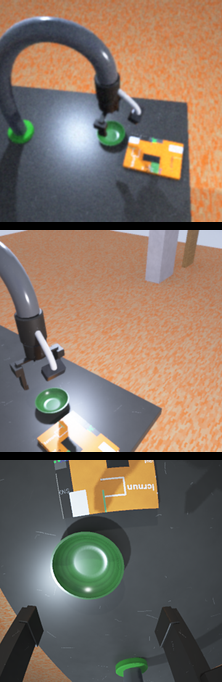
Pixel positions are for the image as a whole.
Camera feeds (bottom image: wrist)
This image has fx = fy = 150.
In the depth comparison of the point at (120, 469) and the bowl located at (87, 565), the closer one is the point at (120, 469).
In the depth comparison of the point at (93, 552) and the point at (204, 619), the closer one is the point at (93, 552).
In the depth comparison of the point at (4, 516) and the point at (129, 651), the closer one is the point at (4, 516).
The depth at the point at (166, 578) is 240 millimeters.
From where the picture was taken, the point at (87, 596) is about 220 millimeters away.
Measured point to point, the bowl located at (87, 565) and the point at (129, 651) are 243 millimeters apart.
Going straight from the point at (204, 619) to the point at (87, 596) covers 282 millimeters.
